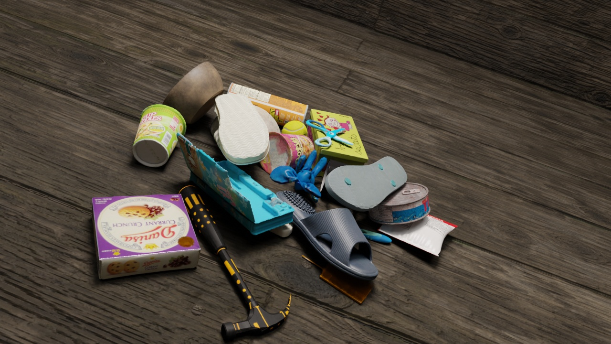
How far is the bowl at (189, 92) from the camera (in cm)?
105.1
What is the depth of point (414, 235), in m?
0.905
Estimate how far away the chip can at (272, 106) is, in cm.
119.5
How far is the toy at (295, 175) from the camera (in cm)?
92.6
